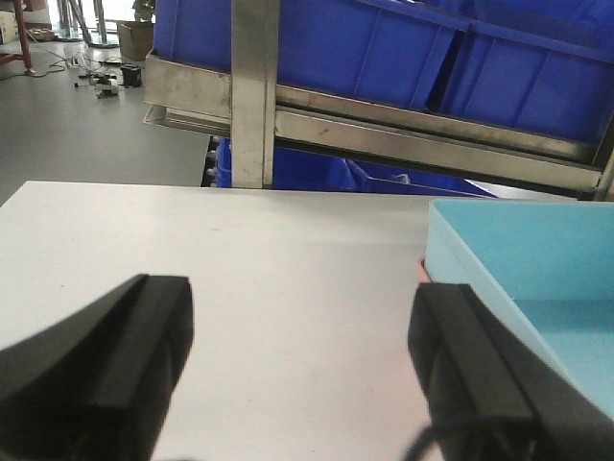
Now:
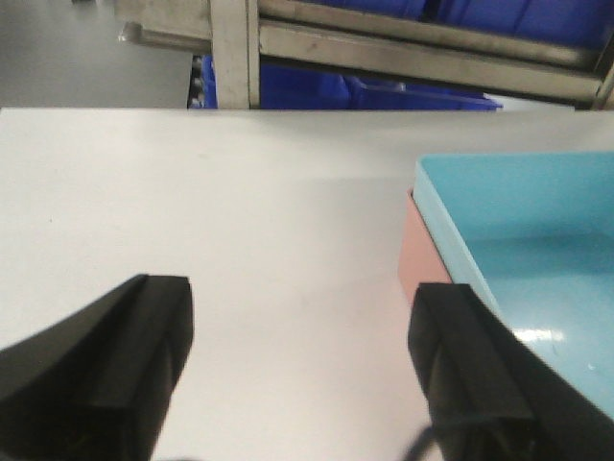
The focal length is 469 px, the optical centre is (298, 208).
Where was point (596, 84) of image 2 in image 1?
[596, 176]
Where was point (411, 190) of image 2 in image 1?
[422, 257]
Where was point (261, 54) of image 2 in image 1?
[276, 136]
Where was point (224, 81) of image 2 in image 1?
[239, 160]
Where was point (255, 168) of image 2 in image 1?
[266, 240]
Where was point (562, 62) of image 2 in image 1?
[561, 154]
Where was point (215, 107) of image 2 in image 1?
[229, 186]
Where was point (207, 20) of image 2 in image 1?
[228, 105]
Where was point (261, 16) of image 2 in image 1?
[277, 103]
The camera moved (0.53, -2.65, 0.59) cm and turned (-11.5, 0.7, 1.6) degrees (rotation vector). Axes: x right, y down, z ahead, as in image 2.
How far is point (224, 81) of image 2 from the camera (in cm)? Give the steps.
Match in image 1: (239, 160)
Lens distortion: small
Corrected for the turn = (239, 160) rotated by (11.5, -0.7, -1.6) degrees = (228, 63)
Parallax in y = 63 − 81 = -18 px
Pixels from centre = 63 − 208 = -145 px
Depth = (focal length × move down − pixels from centre × move ahead) / parallax = (469 × (-2.65) − (-145) × 0.59) / (-18) = (-1242.85 − (-85.55)) / (-18) = -1157.3 / (-18) = 64.3 cm
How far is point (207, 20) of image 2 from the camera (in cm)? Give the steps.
Match in image 1: (228, 105)
Lens distortion: small
Corrected for the turn = (228, 105) rotated by (11.5, -0.7, -1.6) degrees = (213, 2)
Parallax in y = 2 − 20 = -18 px
Pixels from centre = 2 − 208 = -206 px
Depth = (focal length × move down − pixels from centre × move ahead) / parallax = (469 × (-2.65) − (-206) × 0.59) / (-18) = (-1242.85 − (-121.54)) / (-18) = -1121.31 / (-18) = 62.3 cm
